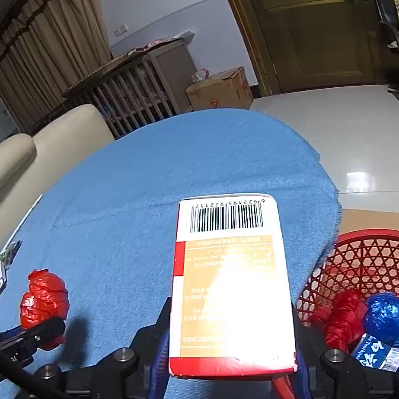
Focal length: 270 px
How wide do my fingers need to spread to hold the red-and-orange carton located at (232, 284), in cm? Approximately 4.3 centimetres.
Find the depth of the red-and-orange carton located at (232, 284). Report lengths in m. Approximately 0.096 metres.
